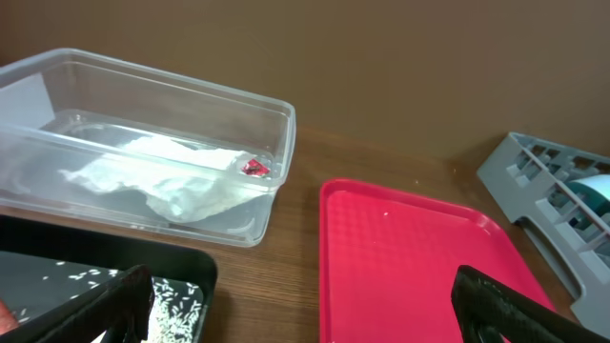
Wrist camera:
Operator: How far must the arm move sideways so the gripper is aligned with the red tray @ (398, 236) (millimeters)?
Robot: Right by 129 millimeters
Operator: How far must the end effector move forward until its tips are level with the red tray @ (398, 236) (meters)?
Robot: About 0.274 meters
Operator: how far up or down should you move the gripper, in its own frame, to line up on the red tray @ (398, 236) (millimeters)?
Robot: Down by 195 millimeters
